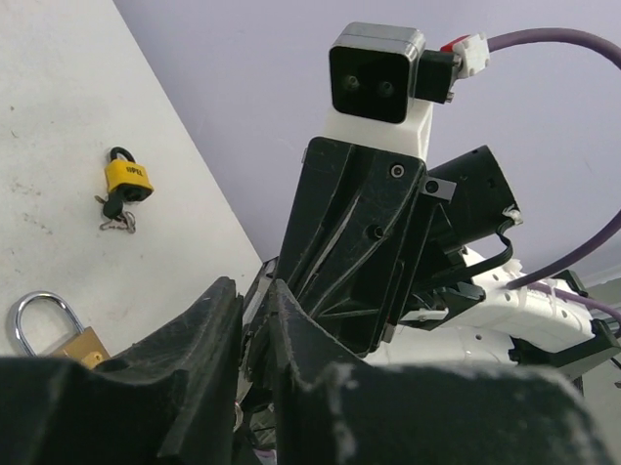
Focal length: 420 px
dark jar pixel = Can't see any dark jar
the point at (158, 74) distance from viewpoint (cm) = 70
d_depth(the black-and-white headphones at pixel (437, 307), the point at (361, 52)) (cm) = Not found
